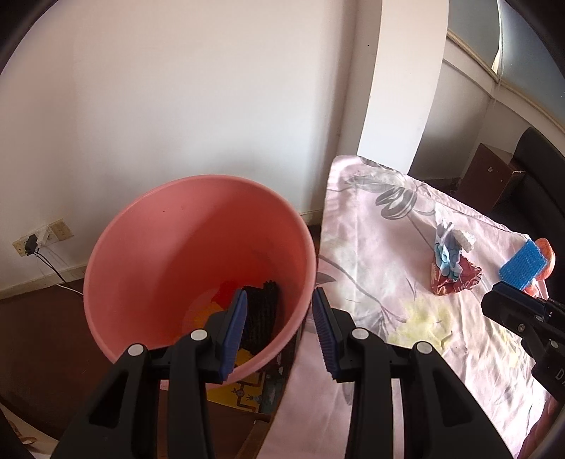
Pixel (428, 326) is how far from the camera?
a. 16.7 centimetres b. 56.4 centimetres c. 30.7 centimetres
a.
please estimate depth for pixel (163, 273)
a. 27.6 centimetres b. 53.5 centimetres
a.
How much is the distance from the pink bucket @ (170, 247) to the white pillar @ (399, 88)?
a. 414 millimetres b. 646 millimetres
b.
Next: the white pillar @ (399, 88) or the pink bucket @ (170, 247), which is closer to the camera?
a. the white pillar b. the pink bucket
b.
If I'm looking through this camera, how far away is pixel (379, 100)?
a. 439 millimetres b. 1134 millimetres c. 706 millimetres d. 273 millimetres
a.
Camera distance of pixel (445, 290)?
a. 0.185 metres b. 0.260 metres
a.
